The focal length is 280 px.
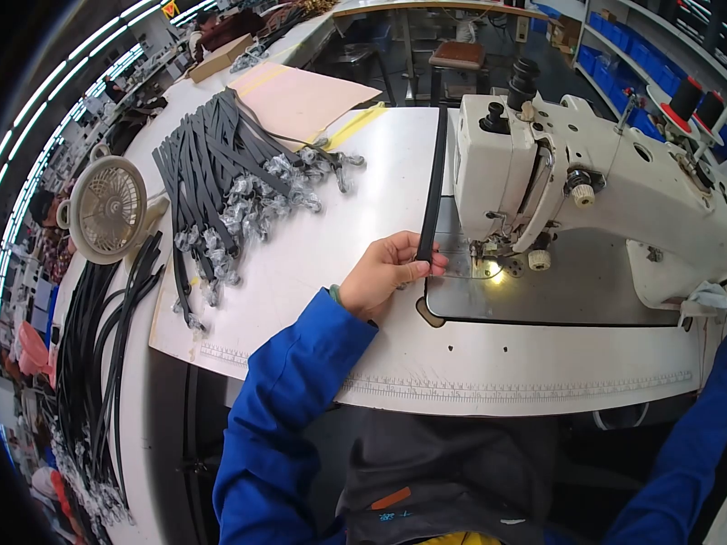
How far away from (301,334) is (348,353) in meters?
0.06

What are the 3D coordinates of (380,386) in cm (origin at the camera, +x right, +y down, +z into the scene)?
(1.8, 13.3, 30.8)

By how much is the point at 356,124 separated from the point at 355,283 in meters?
0.36

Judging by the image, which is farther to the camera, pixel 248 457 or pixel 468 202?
pixel 248 457

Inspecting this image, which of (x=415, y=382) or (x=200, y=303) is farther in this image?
(x=200, y=303)

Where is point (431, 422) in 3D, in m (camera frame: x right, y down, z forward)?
(0.094, 0.219, 0.355)

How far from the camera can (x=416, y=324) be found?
327 mm

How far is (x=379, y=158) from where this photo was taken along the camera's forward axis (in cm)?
43.8

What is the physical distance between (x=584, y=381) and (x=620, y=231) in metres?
0.21

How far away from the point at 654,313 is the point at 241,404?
0.58 metres

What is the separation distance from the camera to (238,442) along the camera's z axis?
23.5 centimetres

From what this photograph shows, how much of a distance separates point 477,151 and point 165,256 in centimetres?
59.6

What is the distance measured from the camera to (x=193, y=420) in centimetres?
51.0

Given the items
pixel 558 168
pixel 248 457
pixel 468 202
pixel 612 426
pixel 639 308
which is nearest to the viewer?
pixel 558 168

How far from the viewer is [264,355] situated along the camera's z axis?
0.945ft

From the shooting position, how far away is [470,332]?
31.0cm

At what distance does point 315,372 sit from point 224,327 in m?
0.19

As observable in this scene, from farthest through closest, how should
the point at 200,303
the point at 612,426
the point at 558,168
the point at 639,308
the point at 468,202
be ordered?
the point at 612,426, the point at 200,303, the point at 639,308, the point at 468,202, the point at 558,168

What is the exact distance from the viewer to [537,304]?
299 millimetres

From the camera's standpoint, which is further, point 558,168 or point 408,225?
point 408,225

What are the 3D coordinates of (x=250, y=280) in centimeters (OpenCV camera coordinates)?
(-17.4, 1.1, 40.3)

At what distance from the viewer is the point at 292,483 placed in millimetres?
217

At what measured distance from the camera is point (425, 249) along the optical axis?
30.8cm
